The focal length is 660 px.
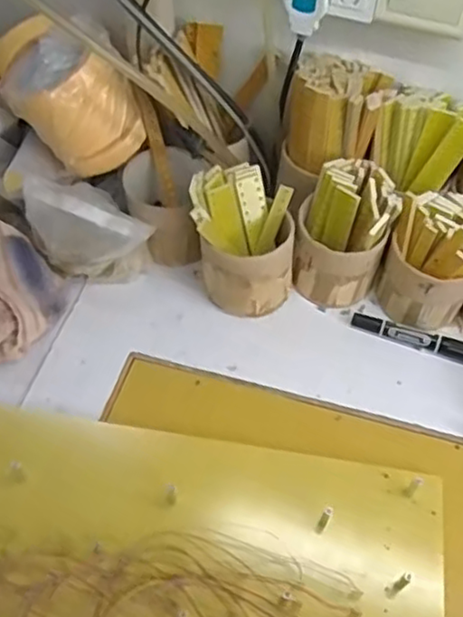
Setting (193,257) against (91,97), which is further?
(193,257)

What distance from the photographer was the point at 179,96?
712 mm

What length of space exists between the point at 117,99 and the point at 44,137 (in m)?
0.09

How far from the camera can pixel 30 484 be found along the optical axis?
60.2 cm

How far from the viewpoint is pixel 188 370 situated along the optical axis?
2.221ft

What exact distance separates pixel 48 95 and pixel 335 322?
0.37 metres

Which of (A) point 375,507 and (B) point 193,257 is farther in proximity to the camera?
(B) point 193,257

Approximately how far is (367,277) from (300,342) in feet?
0.34

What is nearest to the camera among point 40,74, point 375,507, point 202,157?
point 375,507

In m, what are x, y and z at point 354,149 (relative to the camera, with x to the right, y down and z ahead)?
(0.131, -0.168, 0.700)

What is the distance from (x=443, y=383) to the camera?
0.68 m

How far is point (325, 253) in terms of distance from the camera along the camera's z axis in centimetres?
68.6

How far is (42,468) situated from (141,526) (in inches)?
4.29

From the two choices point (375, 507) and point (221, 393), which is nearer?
point (375, 507)

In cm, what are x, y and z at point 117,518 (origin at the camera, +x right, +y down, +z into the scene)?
(-10.3, 19.0, 59.1)

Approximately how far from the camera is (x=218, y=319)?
0.72 meters

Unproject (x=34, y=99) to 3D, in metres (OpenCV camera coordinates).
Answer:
(-0.196, -0.208, 0.675)

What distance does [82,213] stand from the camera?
68.4 centimetres

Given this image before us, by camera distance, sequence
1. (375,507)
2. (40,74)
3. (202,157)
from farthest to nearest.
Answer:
1. (202,157)
2. (40,74)
3. (375,507)

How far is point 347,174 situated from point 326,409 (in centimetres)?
24.1

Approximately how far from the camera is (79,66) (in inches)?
26.40

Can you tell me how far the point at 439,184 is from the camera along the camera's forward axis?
0.70 meters

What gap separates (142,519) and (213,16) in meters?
0.52
